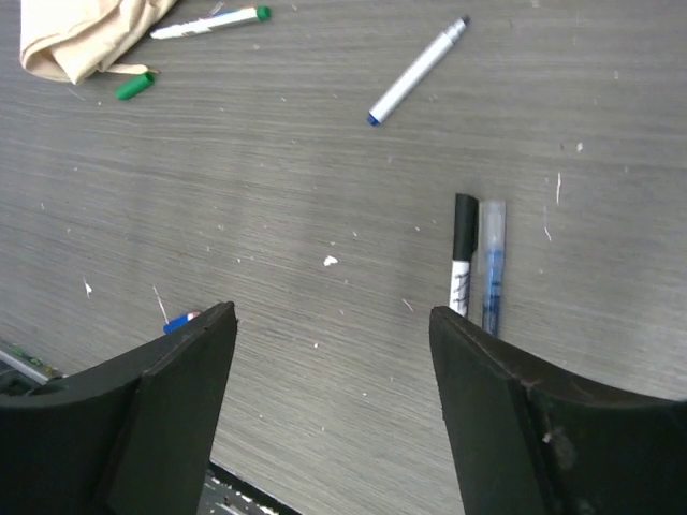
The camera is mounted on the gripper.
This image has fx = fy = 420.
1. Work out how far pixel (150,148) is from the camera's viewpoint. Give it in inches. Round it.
Somewhere near 15 inches.
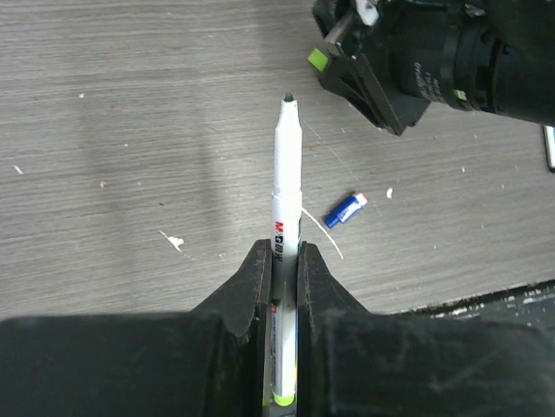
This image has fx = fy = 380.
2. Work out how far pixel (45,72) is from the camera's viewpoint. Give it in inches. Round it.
Somewhere near 11 inches.
